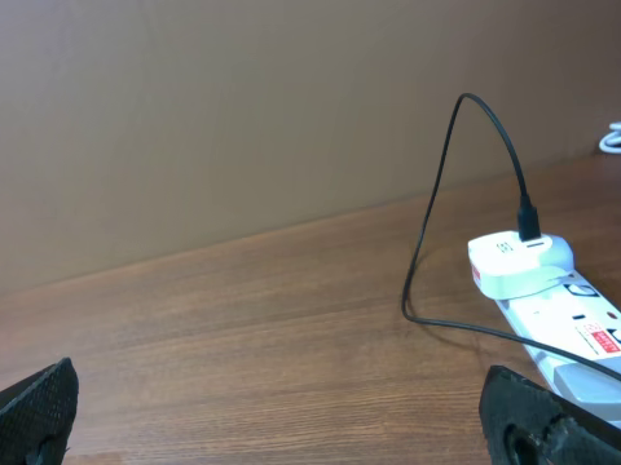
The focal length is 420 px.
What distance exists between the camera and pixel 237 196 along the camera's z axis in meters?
0.64

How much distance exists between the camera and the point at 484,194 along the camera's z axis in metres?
0.56

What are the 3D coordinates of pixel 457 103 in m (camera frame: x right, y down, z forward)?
(0.186, -0.165, 0.549)

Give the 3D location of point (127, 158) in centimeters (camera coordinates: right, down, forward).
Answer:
(-27.6, -11.2, 61.2)

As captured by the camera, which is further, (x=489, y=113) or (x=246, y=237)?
(x=246, y=237)

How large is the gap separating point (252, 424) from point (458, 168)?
44.2cm

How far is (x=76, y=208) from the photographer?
65.6cm

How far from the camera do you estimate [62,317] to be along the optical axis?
0.60 m

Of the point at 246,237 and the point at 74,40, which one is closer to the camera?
the point at 74,40

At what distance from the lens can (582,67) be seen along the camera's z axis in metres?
0.53

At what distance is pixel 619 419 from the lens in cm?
24.7

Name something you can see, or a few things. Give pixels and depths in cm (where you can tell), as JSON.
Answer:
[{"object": "socket", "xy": [575, 324], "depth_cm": 29.6}, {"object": "cable", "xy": [436, 182]}]

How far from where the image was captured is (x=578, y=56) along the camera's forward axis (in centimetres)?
52.8

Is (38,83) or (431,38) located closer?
(431,38)

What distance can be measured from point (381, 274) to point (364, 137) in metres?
0.21

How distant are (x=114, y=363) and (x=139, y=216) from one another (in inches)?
10.84

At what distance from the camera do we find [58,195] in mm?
647

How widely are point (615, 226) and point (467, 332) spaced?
20.1 cm
